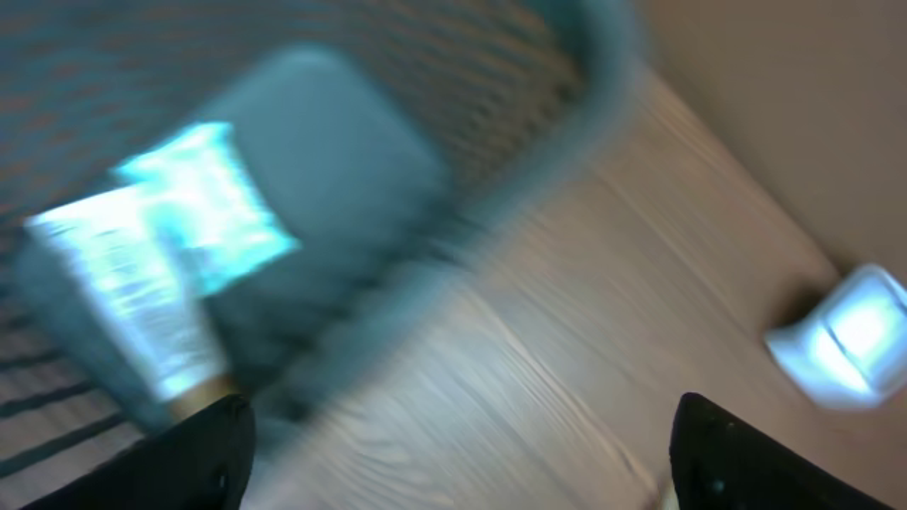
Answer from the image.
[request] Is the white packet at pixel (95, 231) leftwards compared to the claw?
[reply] yes
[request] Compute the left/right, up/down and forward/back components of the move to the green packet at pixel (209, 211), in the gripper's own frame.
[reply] left: 8.8 in, then down: 2.9 in, then forward: 12.5 in
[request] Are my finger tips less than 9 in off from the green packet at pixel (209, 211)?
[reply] no
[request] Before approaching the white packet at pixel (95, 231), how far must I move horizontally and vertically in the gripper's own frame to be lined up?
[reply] left: 11.5 in, then down: 2.9 in
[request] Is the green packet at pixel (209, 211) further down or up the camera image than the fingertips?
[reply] up
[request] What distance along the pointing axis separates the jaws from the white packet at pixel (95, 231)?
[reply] around 10.6 in
